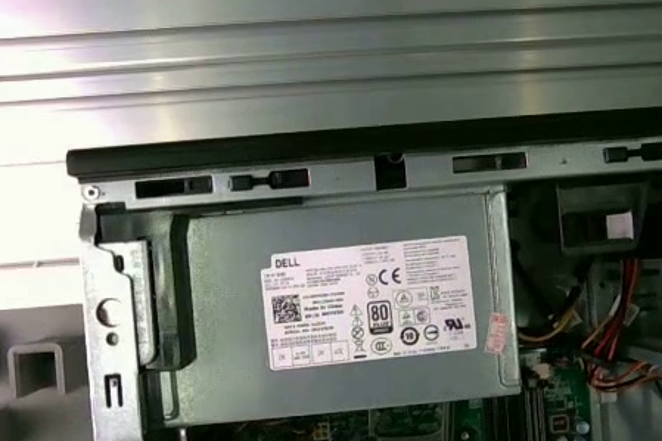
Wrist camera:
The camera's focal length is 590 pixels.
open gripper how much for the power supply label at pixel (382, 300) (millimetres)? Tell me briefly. To grasp the power supply label at pixel (382, 300), the gripper must open about 42 mm.
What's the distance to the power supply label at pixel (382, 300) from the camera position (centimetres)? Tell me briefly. The distance between the lens and the power supply label at pixel (382, 300) is 22 cm.
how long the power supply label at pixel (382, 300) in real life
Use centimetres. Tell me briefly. The longest measurement of the power supply label at pixel (382, 300) is around 8 cm.
